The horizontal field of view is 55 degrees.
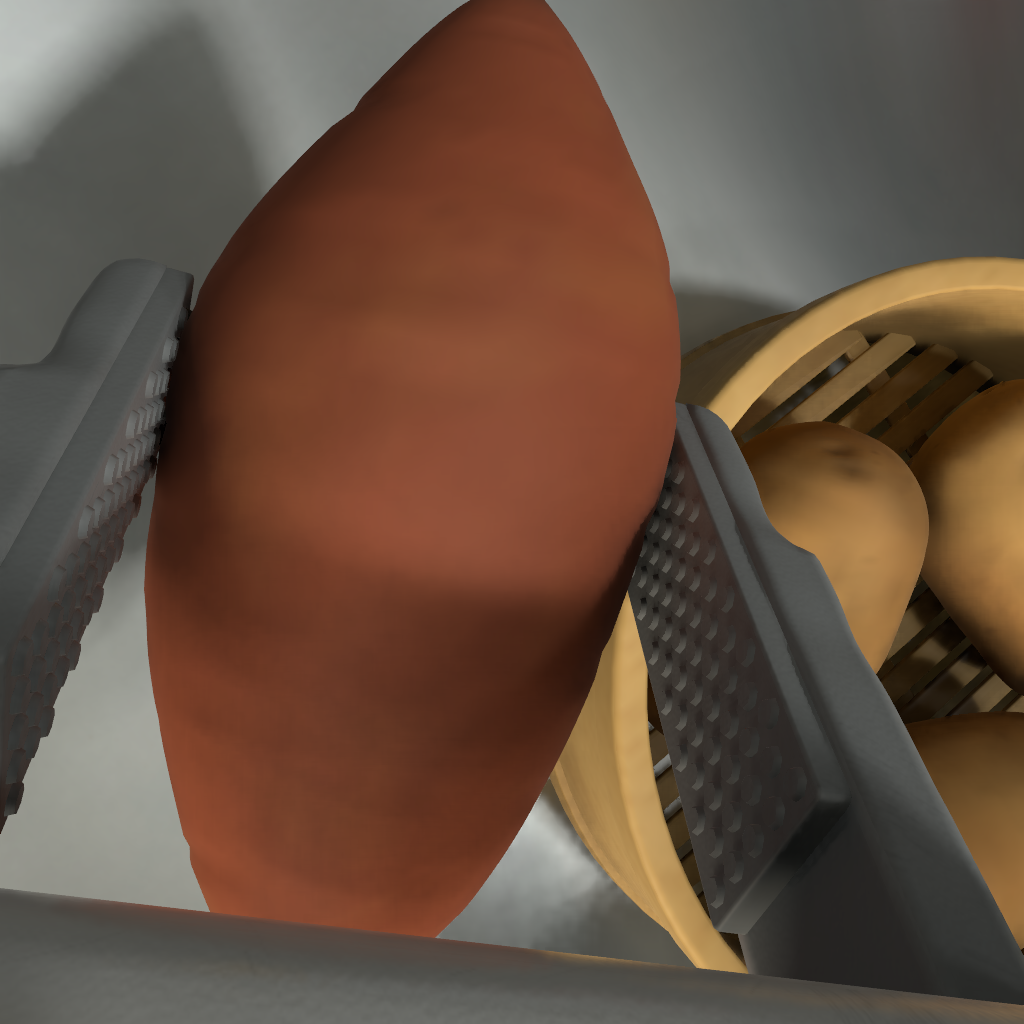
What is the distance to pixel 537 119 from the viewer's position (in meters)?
0.114

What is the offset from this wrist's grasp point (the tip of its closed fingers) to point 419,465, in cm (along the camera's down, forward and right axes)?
(1.4, -4.5, 0.4)

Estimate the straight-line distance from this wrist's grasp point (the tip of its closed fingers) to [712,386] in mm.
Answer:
96

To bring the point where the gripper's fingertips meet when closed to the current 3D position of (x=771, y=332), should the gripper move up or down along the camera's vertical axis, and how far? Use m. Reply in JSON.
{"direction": "up", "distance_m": 0.022}

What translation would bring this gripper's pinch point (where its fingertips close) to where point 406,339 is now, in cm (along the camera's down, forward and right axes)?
(0.1, -4.4, 0.2)

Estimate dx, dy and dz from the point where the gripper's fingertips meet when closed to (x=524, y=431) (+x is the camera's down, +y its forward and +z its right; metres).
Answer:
(0.011, -0.042, 0.015)

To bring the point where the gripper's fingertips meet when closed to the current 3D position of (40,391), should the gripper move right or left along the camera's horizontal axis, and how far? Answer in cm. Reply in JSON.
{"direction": "left", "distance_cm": 3.2}

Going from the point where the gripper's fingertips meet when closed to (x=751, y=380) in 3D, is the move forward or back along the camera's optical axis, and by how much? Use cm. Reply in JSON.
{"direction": "forward", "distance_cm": 7.1}

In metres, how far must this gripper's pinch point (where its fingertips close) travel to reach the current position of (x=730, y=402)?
0.093

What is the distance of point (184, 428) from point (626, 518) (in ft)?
0.170

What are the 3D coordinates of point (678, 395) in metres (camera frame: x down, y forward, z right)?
(-0.029, 0.248, 0.042)

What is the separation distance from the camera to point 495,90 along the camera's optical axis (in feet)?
0.376

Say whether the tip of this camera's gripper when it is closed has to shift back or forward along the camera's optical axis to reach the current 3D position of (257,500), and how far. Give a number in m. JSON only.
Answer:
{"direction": "back", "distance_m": 0.042}

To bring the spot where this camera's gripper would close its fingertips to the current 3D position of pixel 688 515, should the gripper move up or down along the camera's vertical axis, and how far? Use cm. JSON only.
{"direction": "down", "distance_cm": 2.0}

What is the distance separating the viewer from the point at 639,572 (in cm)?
13.3

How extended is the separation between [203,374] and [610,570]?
0.168 feet

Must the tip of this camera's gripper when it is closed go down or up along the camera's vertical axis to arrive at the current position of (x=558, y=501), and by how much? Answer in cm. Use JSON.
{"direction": "down", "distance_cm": 1.8}

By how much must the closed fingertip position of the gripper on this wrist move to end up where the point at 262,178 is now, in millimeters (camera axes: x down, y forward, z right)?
(-69, 114, -53)

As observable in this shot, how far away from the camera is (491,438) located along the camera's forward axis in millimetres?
101

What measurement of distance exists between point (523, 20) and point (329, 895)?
0.360ft
